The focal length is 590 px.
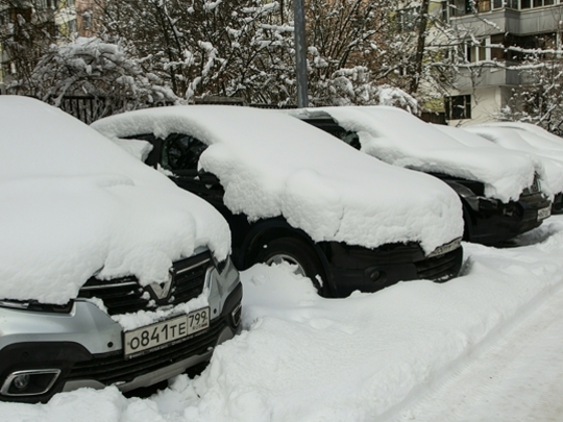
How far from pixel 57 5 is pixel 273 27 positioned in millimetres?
5084

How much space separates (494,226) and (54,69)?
644 cm

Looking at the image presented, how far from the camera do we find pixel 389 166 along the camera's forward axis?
563 cm

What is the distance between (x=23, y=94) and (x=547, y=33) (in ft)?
101

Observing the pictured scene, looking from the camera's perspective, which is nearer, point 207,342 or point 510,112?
point 207,342

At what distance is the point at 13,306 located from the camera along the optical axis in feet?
8.50

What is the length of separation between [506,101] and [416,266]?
3176 centimetres

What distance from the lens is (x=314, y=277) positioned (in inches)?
176

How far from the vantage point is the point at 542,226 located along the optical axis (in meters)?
8.00

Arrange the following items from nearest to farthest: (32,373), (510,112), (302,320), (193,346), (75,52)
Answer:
1. (32,373)
2. (193,346)
3. (302,320)
4. (75,52)
5. (510,112)

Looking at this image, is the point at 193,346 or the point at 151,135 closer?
the point at 193,346

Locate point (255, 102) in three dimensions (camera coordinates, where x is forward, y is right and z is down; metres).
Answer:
(13.96, -0.61, -2.58)

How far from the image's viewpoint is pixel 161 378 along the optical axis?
3041 mm

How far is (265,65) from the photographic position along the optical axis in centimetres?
1394

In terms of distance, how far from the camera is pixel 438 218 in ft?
15.4

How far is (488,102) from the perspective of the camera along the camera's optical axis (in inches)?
1369

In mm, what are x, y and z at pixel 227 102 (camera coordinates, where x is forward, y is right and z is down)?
(11046, -1014, -2045)

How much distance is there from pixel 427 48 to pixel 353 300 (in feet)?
55.5

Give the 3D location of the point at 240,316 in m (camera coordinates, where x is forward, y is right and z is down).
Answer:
(3.75, -0.26, 0.67)

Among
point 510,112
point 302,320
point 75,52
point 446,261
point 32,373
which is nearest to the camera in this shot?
point 32,373

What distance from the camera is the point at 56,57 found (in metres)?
8.41

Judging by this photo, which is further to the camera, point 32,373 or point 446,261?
point 446,261

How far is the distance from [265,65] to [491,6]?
24333 mm
